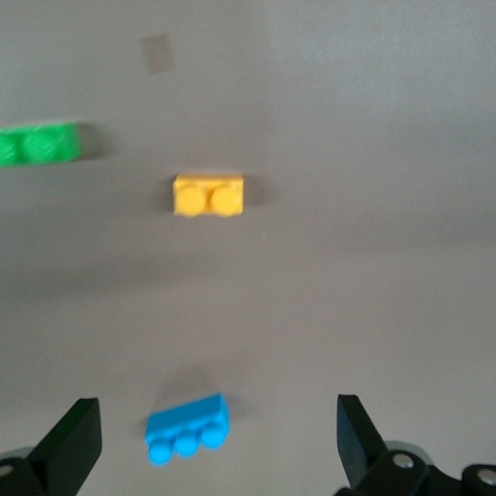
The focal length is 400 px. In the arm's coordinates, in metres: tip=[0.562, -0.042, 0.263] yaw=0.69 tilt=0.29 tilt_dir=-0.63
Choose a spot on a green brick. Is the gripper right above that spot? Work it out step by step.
Green brick: pixel (30, 145)
Going straight down, the gripper lands at: (216, 219)
Gap right in the image ≈ -0.150 m
Gap up in the image ≈ 0.084 m
Image right, in the arm's axes = (cos(yaw), sin(yaw)) = (cos(0.69), sin(0.69)) = (0.771, 0.637)
Image up, in the arm's axes = (-sin(yaw), cos(yaw)) = (-0.637, 0.771)
Move = gap right * image right + gap up * image up = -0.150 * (0.771, 0.637) + 0.084 * (-0.637, 0.771) = (-0.169, -0.031) m
New position = tip + move = (0.562, -0.042) + (-0.169, -0.031) = (0.393, -0.073) m
Length of the move = sqrt((-0.169)^2 + (-0.031)^2) = 0.172 m
Lined up (within 0.02 m)? 0.172 >= 0.02, so no
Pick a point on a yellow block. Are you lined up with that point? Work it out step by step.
Yellow block: pixel (199, 195)
Going straight down, the gripper lands at: (216, 219)
Gap right in the image ≈ -0.013 m
Gap up in the image ≈ 0.036 m
Image right, in the arm's axes = (cos(yaw), sin(yaw)) = (cos(0.69), sin(0.69)) = (0.771, 0.637)
Image up, in the arm's axes = (-sin(yaw), cos(yaw)) = (-0.637, 0.771)
Move = gap right * image right + gap up * image up = -0.013 * (0.771, 0.637) + 0.036 * (-0.637, 0.771) = (-0.033, 0.019) m
New position = tip + move = (0.562, -0.042) + (-0.033, 0.019) = (0.529, -0.023) m
Length of the move = sqrt((-0.033)^2 + 0.019^2) = 0.038 m
Lined up (within 0.02 m)? 0.038 >= 0.02, so no
